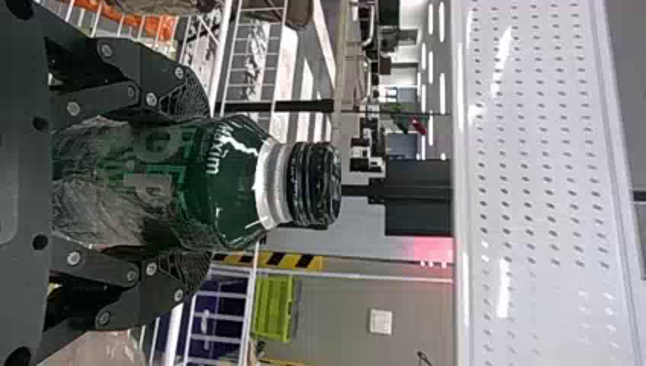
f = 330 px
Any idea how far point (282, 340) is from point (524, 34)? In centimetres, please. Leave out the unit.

167.1

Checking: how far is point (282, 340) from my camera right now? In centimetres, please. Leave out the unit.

167.6

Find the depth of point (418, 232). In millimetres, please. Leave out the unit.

1394

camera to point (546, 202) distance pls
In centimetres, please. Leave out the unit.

38.3

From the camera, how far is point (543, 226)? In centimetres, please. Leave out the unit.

37.8

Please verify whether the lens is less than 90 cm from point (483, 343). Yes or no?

yes

